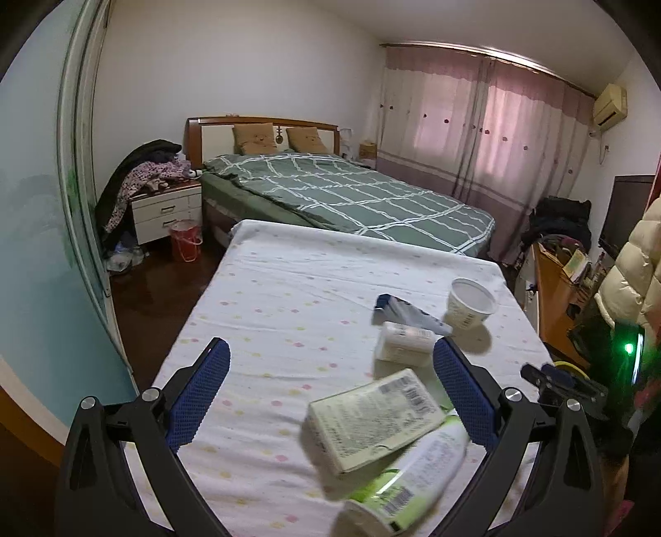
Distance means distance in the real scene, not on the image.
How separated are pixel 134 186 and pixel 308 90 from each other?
6.984 feet

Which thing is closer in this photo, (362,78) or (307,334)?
(307,334)

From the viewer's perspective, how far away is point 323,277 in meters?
0.427

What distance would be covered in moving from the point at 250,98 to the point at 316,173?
106.3cm

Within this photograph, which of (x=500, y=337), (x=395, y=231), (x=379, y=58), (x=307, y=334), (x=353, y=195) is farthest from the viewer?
(x=379, y=58)

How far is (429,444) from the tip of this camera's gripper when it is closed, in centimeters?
13.6

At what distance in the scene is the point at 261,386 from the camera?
0.241m

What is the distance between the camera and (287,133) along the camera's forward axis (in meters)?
2.407

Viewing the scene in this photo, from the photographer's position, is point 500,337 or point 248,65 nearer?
point 500,337

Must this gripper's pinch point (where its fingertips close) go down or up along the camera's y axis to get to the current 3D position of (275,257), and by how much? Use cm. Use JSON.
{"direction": "up", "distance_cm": 6.0}

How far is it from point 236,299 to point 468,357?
347mm

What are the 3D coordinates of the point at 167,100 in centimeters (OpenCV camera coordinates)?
(-134.1, -143.0, 144.2)

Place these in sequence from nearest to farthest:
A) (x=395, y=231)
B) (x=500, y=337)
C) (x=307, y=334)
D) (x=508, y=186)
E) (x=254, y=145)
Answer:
(x=307, y=334)
(x=500, y=337)
(x=395, y=231)
(x=254, y=145)
(x=508, y=186)

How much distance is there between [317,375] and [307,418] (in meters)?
0.056

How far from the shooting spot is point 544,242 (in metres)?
1.619

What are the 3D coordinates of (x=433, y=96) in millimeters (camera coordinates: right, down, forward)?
(1374, -2280, 2511)

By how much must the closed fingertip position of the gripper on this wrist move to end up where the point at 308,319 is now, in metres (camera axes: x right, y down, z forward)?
(-0.026, 0.029, 0.209)

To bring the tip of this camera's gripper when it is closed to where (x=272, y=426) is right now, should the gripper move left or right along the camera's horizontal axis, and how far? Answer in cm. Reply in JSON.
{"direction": "left", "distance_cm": 5.2}

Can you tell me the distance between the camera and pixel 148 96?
50.77 inches

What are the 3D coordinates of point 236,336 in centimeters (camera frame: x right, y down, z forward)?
(-11.3, 8.0, 29.1)

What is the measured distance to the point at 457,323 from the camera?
361mm

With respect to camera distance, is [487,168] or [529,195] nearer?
[529,195]

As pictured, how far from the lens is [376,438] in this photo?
18.0 cm

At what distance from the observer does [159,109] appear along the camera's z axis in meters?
1.431

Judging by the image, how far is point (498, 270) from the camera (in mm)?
528

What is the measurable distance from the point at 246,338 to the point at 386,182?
7.541ft

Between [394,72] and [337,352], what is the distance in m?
3.894
